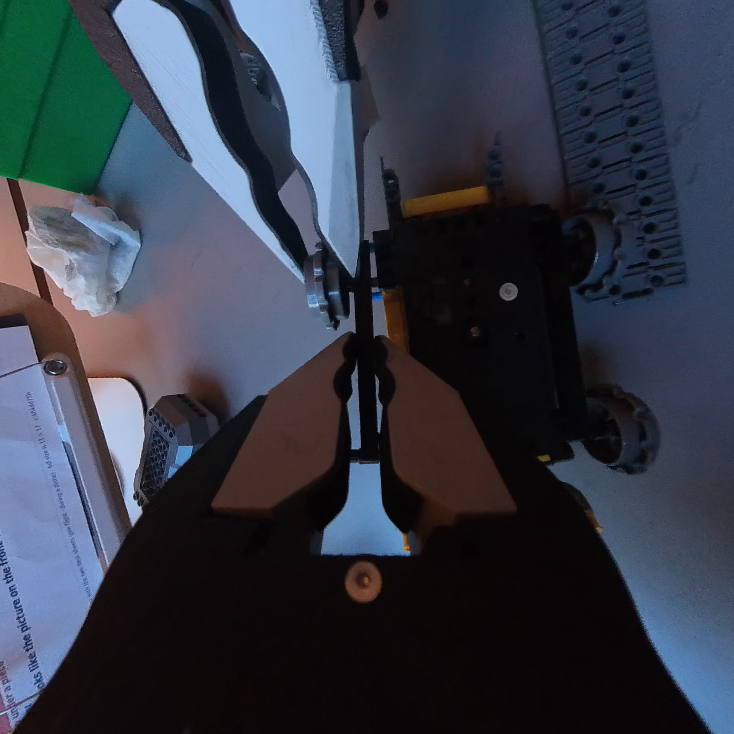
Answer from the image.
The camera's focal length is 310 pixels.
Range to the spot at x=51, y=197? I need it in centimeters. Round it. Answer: 31 cm
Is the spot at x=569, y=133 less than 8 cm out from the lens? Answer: no
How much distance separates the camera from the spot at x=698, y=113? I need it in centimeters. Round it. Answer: 14 cm
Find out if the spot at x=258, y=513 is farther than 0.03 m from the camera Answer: yes
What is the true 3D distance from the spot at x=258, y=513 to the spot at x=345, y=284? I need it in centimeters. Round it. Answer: 10 cm
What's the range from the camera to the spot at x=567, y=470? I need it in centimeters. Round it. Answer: 17 cm
